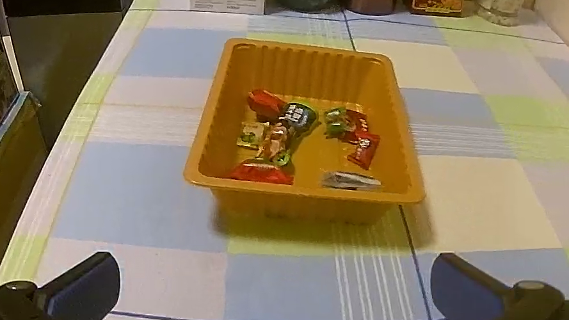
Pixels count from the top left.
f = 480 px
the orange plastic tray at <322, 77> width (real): 8.3 inches.
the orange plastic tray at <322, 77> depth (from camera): 24.1 inches.
